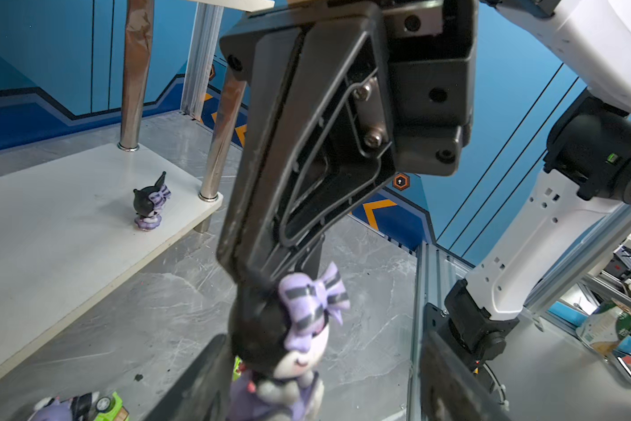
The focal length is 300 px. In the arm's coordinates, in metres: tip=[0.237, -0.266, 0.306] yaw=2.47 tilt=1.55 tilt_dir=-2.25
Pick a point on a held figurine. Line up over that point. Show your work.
Held figurine: at (288, 361)
Spot straight below the gripper: (323, 351)
Offset right in the picture ≈ -0.010 m
Offset up in the picture ≈ -0.004 m
Picture right, in the arm's axes = (cos(yaw), sin(yaw)) = (cos(2.47), sin(2.47)) = (-0.783, 0.622)
Picture up, in the arm's axes = (-sin(yaw), cos(yaw)) = (-0.622, -0.783)
Move = offset right × picture right + offset up × picture up = -0.010 × (-0.783, 0.622) + (-0.004) × (-0.622, -0.783) = (0.010, -0.003) m
Target = tip + move = (0.237, -0.266) + (0.010, -0.003) = (0.247, -0.269) m
Length of the move = √(0.010² + (-0.003)²) = 0.010 m
Lined up before the move (within 0.02 m)? 0.010 < 0.02, so yes
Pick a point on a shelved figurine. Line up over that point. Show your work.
Shelved figurine: at (150, 202)
Spot straight below the gripper: (323, 351)
Offset right in the picture ≈ -0.150 m
Offset up in the picture ≈ 0.248 m
Picture right, in the arm's axes = (cos(yaw), sin(yaw)) = (cos(2.47), sin(2.47)) = (-0.783, 0.622)
Picture up, in the arm's axes = (-sin(yaw), cos(yaw)) = (-0.622, -0.783)
Move = offset right × picture right + offset up × picture up = -0.150 × (-0.783, 0.622) + 0.248 × (-0.622, -0.783) = (-0.037, -0.287) m
Target = tip + move = (0.237, -0.266) + (-0.037, -0.287) = (0.200, -0.553) m
Length of the move = √((-0.037)² + (-0.287)²) = 0.289 m
Lined up before the move (within 0.02 m)? 0.289 ≥ 0.02, so no
